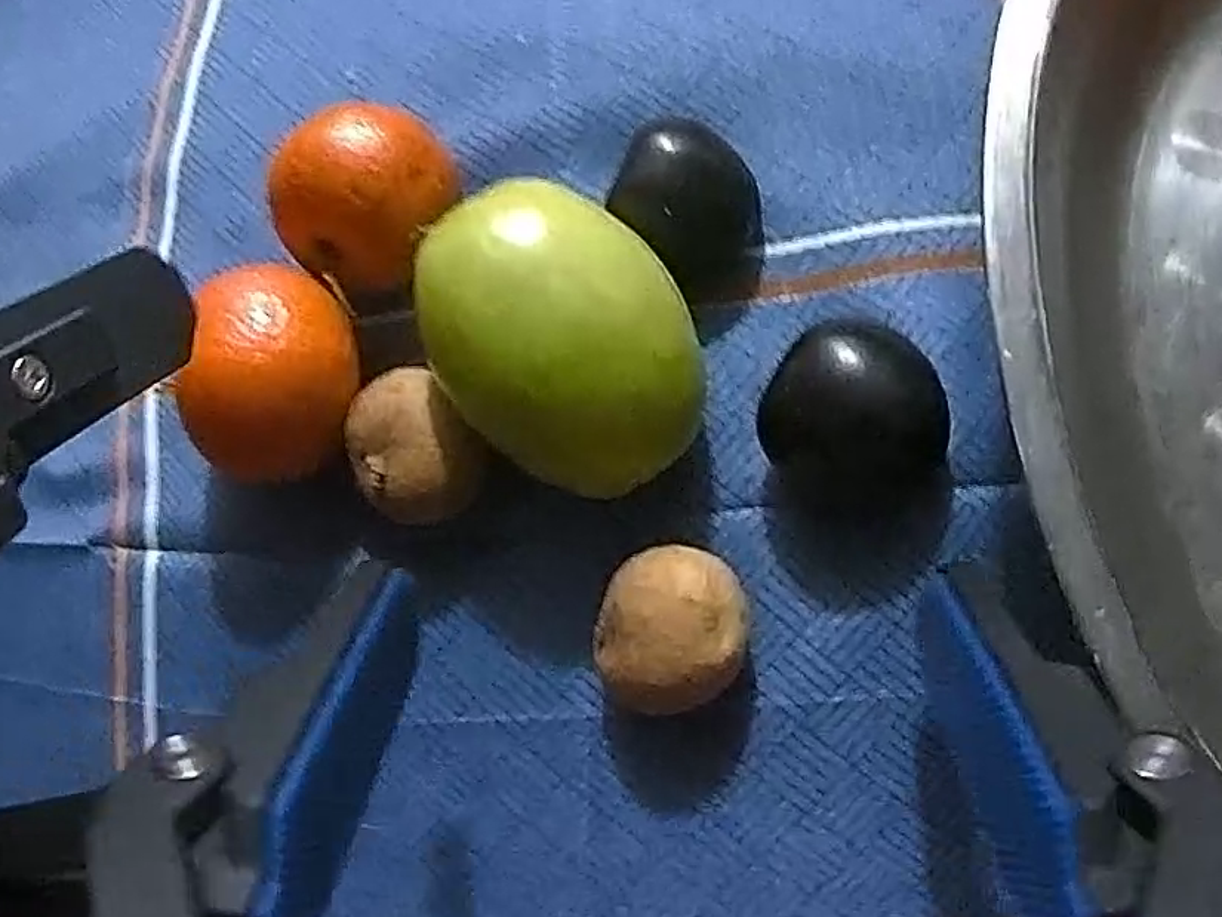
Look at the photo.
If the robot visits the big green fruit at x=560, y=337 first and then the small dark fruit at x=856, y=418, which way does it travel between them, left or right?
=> right
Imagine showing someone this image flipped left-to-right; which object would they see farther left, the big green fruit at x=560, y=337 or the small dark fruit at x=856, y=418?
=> the small dark fruit
